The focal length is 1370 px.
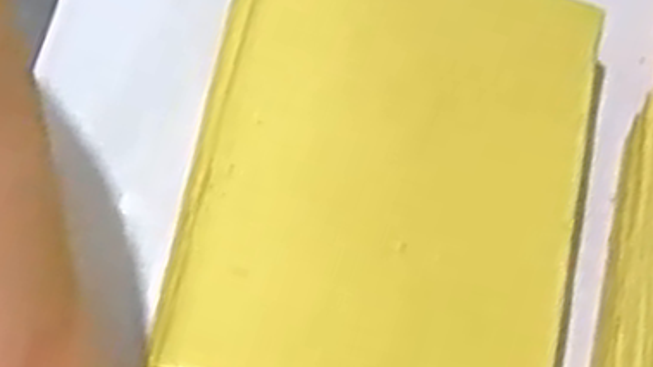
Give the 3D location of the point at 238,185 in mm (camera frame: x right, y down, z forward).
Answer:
(-27, 1, 416)

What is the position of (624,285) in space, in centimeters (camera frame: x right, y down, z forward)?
(9.1, 3.1, 43.0)

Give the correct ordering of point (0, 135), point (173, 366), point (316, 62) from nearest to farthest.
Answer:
point (0, 135) → point (173, 366) → point (316, 62)

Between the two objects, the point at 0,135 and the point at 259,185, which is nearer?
the point at 0,135

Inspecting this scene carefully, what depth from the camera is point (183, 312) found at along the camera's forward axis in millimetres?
398

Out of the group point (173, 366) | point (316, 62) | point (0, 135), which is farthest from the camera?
point (316, 62)

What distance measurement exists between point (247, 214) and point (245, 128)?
1.07 inches

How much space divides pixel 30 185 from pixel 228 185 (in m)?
0.098

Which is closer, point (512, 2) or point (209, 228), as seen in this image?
point (209, 228)

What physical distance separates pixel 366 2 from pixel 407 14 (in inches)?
0.55

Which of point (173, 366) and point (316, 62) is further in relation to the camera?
point (316, 62)

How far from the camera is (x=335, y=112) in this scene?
0.433 meters

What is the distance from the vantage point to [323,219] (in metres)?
0.422

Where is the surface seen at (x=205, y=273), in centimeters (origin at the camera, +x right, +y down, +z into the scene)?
(-3.6, 2.6, 40.4)

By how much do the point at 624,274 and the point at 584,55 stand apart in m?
0.072

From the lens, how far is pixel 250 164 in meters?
0.419

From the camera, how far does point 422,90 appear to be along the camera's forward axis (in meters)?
0.440

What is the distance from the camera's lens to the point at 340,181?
0.428 metres

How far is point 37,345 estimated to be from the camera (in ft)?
1.040

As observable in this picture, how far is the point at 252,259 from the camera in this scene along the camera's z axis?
16.13 inches

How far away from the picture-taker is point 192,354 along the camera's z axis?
0.392 meters

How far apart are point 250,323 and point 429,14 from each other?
11.9cm
